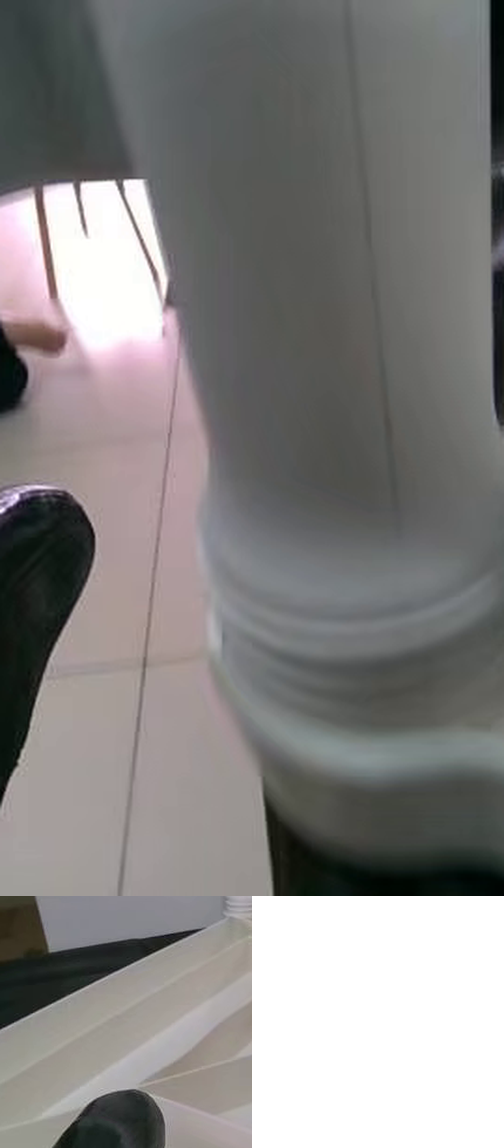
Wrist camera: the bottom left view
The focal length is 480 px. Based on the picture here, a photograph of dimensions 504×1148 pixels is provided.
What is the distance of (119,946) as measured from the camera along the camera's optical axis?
53.1 centimetres

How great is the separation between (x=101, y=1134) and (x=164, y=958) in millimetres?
315

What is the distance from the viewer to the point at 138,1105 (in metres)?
0.09

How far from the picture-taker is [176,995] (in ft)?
1.11

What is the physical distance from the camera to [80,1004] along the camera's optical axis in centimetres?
31.2

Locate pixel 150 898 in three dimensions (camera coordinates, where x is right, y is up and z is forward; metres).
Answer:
(0.028, 0.133, 0.543)

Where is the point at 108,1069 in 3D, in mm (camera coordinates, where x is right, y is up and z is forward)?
(-10, -28, 276)

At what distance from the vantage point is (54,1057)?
0.27 metres

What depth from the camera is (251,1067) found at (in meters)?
0.23

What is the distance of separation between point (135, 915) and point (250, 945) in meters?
0.18

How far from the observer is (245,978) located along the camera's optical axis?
1.241 ft

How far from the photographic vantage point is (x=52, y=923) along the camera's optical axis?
1.776ft

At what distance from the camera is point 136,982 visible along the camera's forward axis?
0.35m

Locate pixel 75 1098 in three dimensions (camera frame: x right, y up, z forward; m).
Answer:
(-0.026, -0.040, 0.255)

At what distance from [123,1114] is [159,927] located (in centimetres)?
49.1
